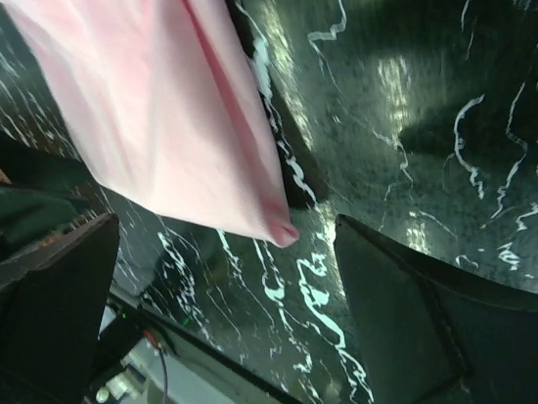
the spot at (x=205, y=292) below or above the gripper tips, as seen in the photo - Below.
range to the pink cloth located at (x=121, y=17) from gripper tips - 4.2 in.
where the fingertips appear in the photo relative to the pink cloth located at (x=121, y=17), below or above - Below.
